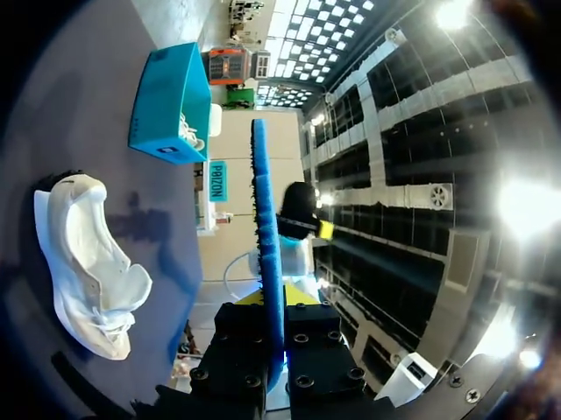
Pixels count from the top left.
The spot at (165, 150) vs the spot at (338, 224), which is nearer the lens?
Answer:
the spot at (165, 150)
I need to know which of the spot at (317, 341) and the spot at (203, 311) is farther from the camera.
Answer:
the spot at (203, 311)
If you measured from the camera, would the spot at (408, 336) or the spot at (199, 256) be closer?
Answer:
the spot at (199, 256)
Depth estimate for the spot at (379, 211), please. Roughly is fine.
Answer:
approximately 5.6 m
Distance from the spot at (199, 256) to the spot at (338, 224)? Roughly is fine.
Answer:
approximately 7.1 m
